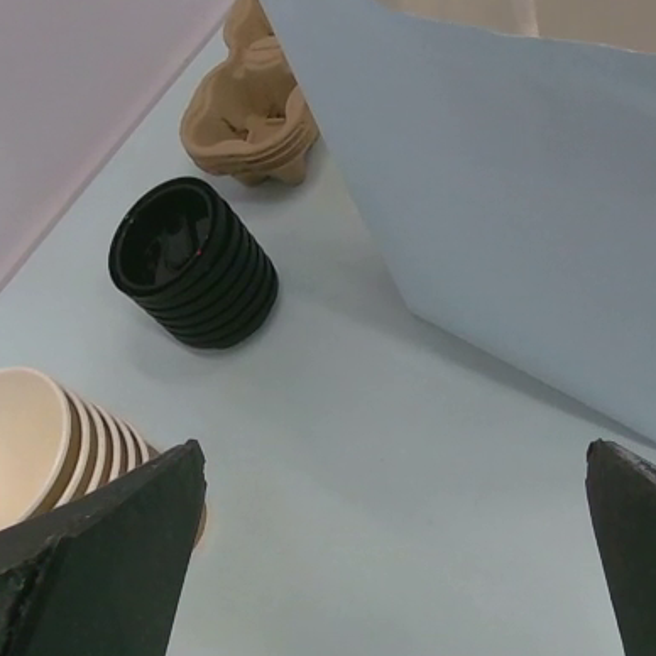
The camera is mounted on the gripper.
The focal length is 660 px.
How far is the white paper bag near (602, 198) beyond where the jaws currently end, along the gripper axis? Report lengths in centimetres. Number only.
9.5
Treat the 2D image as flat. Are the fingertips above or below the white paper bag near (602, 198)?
below
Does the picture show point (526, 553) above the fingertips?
no
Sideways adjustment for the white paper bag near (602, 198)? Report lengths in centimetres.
6.6 right
